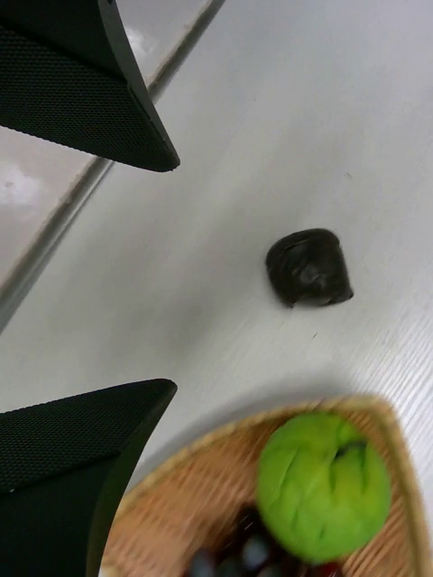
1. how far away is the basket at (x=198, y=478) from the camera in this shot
24.7 centimetres
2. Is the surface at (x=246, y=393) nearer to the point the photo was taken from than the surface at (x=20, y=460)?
nope
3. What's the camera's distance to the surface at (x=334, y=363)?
25.8 centimetres
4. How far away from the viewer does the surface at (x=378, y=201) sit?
27.4 centimetres
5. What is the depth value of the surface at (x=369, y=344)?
25.5 centimetres
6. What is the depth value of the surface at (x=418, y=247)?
26.0 centimetres
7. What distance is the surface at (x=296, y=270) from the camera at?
23.1 centimetres
